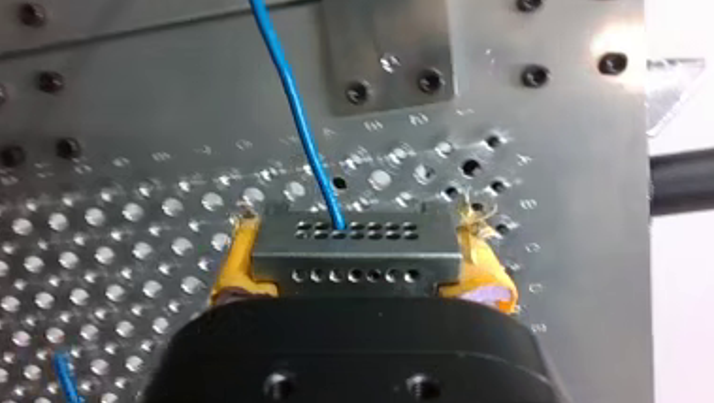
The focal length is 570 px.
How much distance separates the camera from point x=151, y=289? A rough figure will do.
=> ~29 centimeters
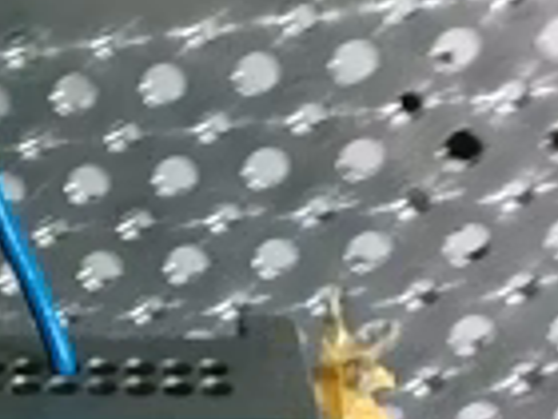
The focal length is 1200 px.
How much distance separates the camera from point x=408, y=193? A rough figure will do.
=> ~27 centimeters
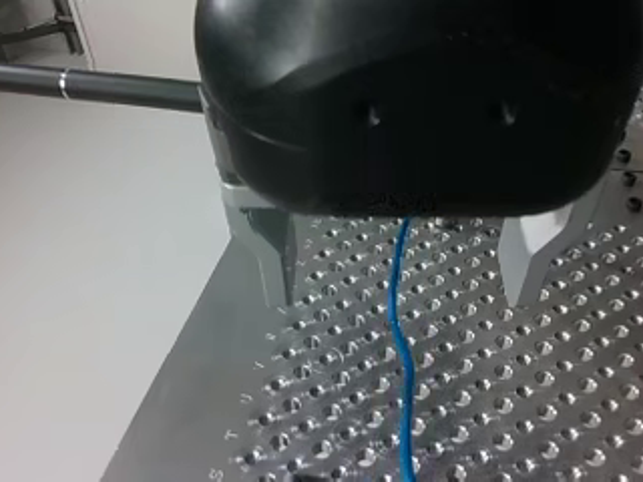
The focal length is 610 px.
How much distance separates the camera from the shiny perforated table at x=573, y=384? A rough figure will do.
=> ~30 centimeters
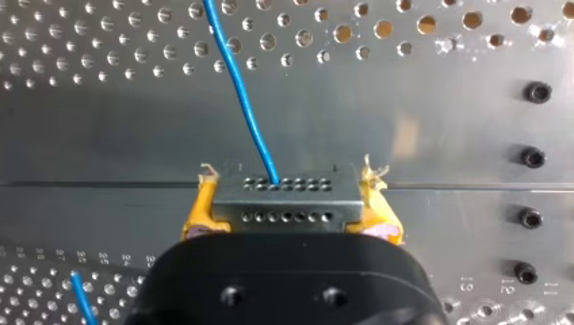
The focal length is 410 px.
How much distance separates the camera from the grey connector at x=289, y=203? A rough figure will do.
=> ~11 centimeters
